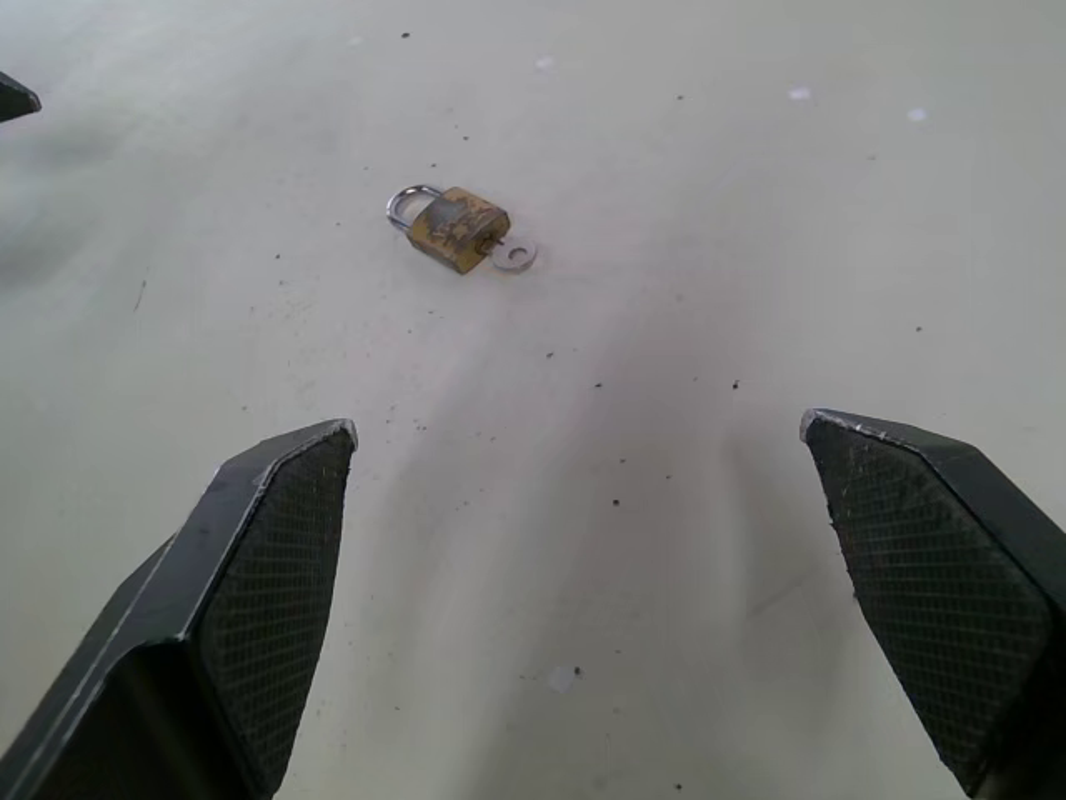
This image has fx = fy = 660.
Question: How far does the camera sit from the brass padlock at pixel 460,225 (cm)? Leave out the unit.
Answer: 18.6

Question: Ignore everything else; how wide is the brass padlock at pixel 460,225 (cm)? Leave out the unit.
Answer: 2.2

